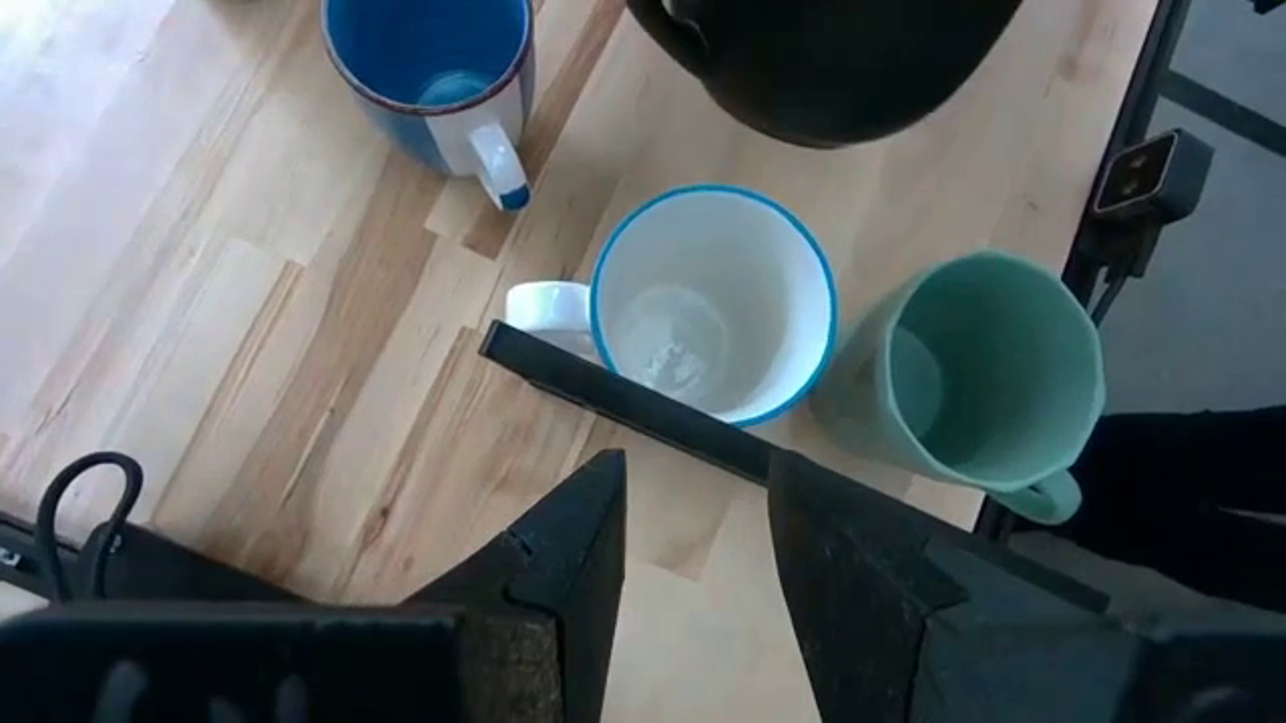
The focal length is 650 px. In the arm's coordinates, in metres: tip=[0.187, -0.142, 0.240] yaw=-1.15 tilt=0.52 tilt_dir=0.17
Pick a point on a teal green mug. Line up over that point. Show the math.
Teal green mug: at (957, 394)
Going straight down, the gripper lands at: (603, 470)
Offset right in the picture ≈ 0.171 m
Offset up in the picture ≈ 0.036 m
Picture right, in the arm's axes = (cos(yaw), sin(yaw)) = (cos(-1.15), sin(-1.15)) = (0.408, -0.913)
Picture up, in the arm's axes = (-sin(yaw), cos(yaw)) = (0.913, 0.408)
Move = offset right × picture right + offset up × picture up = 0.171 × (0.408, -0.913) + 0.036 × (0.913, 0.408) = (0.103, -0.141) m
Target = tip + move = (0.187, -0.142) + (0.103, -0.141) = (0.290, -0.283) m
Distance to move = √(0.103² + (-0.141)²) = 0.175 m
Lined up before the move (within 0.02 m)? 0.175 ≥ 0.02, so no
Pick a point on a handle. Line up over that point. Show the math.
Handle: at (1047, 503)
Going straight down, the gripper lands at: (603, 470)
Offset right in the picture ≈ 0.173 m
Offset up in the picture ≈ -0.014 m
Picture right, in the arm's axes = (cos(yaw), sin(yaw)) = (cos(-1.15), sin(-1.15)) = (0.408, -0.913)
Picture up, in the arm's axes = (-sin(yaw), cos(yaw)) = (0.913, 0.408)
Move = offset right × picture right + offset up × picture up = 0.173 × (0.408, -0.913) + (-0.014) × (0.913, 0.408) = (0.058, -0.164) m
Target = tip + move = (0.187, -0.142) + (0.058, -0.164) = (0.245, -0.306) m
Distance to move = √(0.058² + (-0.164)²) = 0.174 m
Lined up before the move (within 0.02 m)? 0.174 ≥ 0.02, so no
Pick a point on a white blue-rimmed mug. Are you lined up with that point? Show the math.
White blue-rimmed mug: at (704, 312)
Going straight down, the gripper lands at: (603, 470)
Offset right in the picture ≈ 0.045 m
Offset up in the picture ≈ 0.077 m
Picture right, in the arm's axes = (cos(yaw), sin(yaw)) = (cos(-1.15), sin(-1.15)) = (0.408, -0.913)
Picture up, in the arm's axes = (-sin(yaw), cos(yaw)) = (0.913, 0.408)
Move = offset right × picture right + offset up × picture up = 0.045 × (0.408, -0.913) + 0.077 × (0.913, 0.408) = (0.089, -0.010) m
Target = tip + move = (0.187, -0.142) + (0.089, -0.010) = (0.276, -0.152) m
Distance to move = √(0.089² + (-0.010)²) = 0.090 m
Lined up (within 0.02 m)? 0.090 ≥ 0.02, so no
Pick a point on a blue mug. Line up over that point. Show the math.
Blue mug: at (435, 59)
Going straight down, the gripper lands at: (603, 470)
Offset right in the picture ≈ -0.094 m
Offset up in the picture ≈ 0.218 m
Picture right, in the arm's axes = (cos(yaw), sin(yaw)) = (cos(-1.15), sin(-1.15)) = (0.408, -0.913)
Picture up, in the arm's axes = (-sin(yaw), cos(yaw)) = (0.913, 0.408)
Move = offset right × picture right + offset up × picture up = -0.094 × (0.408, -0.913) + 0.218 × (0.913, 0.408) = (0.161, 0.175) m
Target = tip + move = (0.187, -0.142) + (0.161, 0.175) = (0.348, 0.033) m
Distance to move = √(0.161² + 0.175²) = 0.238 m
Lined up before the move (within 0.02 m)? 0.238 ≥ 0.02, so no
